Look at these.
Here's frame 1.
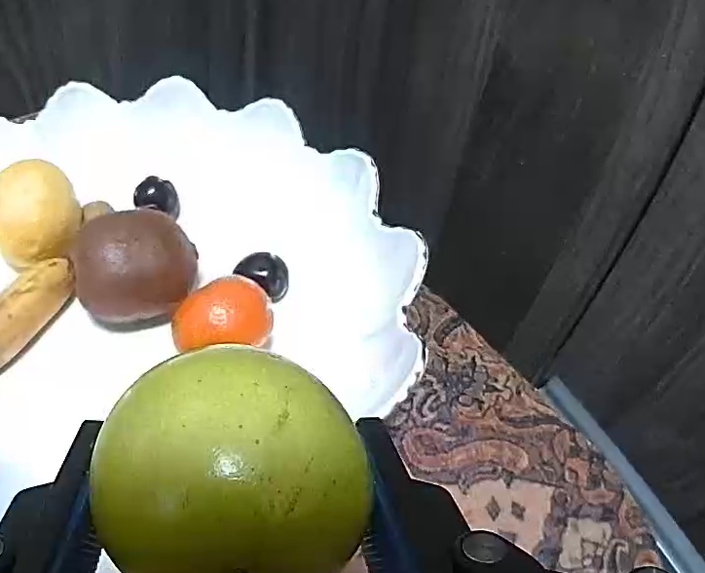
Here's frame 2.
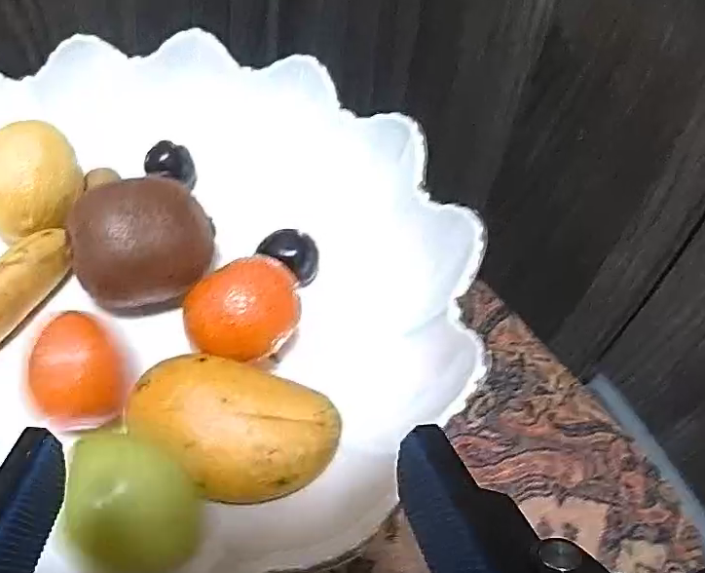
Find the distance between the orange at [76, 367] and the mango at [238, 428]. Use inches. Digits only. 2.4
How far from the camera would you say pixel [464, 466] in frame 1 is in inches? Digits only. 10.9
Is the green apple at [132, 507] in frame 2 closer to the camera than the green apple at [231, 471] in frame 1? No
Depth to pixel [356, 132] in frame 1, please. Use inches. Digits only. 17.6
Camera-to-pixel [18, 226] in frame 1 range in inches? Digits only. 10.7
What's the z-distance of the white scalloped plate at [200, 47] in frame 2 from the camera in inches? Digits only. 11.3
